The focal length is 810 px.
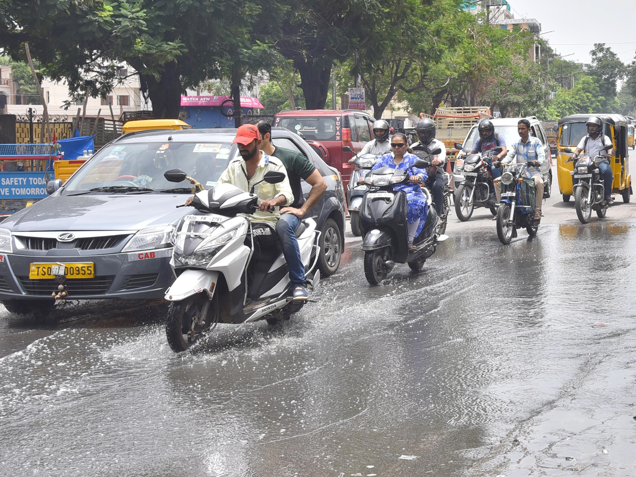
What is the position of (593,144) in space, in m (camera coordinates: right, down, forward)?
(5.07, -1.73, 14.93)

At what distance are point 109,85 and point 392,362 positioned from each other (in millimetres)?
21925

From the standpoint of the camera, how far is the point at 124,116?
33969 millimetres

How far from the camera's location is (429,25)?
1344 inches

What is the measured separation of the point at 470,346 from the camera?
5.98 meters

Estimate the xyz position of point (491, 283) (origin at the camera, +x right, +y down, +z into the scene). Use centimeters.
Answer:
(185, 48, 865)

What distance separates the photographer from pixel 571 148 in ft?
49.5

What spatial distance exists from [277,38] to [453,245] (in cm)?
1731

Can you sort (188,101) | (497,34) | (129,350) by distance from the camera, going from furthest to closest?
(497,34)
(188,101)
(129,350)

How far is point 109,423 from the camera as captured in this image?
14.4 ft

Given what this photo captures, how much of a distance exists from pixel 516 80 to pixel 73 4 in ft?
158

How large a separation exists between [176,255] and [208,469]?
2.43 m

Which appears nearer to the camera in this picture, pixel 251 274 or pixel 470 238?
pixel 251 274

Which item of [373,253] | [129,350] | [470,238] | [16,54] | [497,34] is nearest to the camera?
[129,350]

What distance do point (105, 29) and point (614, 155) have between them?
468 inches

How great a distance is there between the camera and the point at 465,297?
789 centimetres

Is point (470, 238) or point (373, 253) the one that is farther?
point (470, 238)

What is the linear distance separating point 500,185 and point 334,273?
227 inches

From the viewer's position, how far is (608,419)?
4305 mm

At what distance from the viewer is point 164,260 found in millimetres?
6734

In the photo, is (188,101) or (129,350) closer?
(129,350)

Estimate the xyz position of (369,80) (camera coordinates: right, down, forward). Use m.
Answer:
(2.81, -8.70, 44.69)

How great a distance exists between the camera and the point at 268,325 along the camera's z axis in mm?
6902
